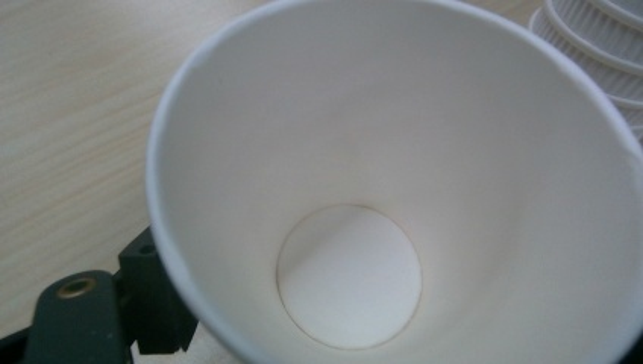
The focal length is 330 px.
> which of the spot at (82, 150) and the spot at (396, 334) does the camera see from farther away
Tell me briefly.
The spot at (82, 150).
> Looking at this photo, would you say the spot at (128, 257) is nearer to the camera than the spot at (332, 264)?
yes
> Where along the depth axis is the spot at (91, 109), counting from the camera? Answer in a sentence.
The depth is 173 mm.
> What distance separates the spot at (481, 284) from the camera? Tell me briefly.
Looks like 81 mm.
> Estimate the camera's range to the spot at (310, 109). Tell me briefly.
85 mm from the camera.
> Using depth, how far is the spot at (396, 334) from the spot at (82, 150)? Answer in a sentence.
It's about 165 mm.
